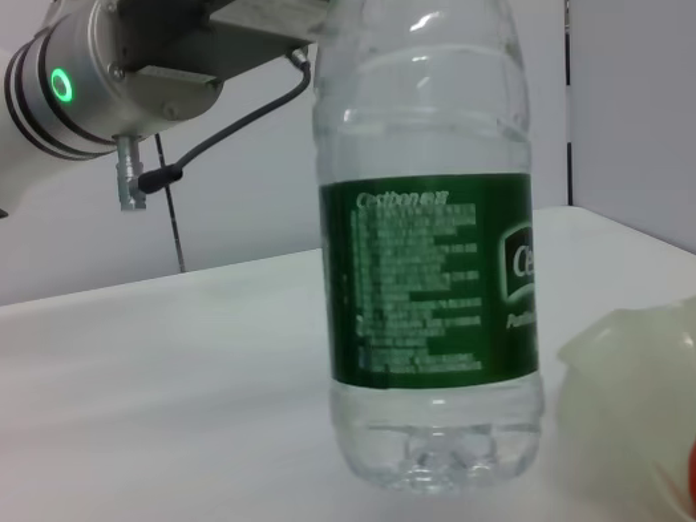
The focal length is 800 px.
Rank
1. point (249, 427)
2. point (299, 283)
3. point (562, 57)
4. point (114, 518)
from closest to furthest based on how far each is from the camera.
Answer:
point (114, 518) < point (249, 427) < point (299, 283) < point (562, 57)

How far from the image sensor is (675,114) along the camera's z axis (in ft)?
2.125

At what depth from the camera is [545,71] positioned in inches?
30.78

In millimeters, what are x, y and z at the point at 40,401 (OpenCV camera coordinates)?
(-196, 90, 529)

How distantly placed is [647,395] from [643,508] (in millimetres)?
64

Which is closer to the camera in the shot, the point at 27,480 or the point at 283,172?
the point at 27,480

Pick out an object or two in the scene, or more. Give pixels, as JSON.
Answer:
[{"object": "bottle", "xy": [429, 262]}]

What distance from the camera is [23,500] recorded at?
1.382 ft

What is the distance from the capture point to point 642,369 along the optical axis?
1.340 ft

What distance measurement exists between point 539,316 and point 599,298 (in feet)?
0.176

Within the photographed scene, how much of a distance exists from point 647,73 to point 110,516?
1.760 ft

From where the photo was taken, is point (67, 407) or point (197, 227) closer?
point (67, 407)

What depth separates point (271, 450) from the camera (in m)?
0.438

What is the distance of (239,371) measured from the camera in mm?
537

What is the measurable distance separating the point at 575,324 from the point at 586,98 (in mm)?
304

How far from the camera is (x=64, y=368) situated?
0.573 meters

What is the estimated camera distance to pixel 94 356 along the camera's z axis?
588mm

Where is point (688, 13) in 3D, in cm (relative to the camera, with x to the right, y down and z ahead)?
(26.1, -19.0, 61.1)
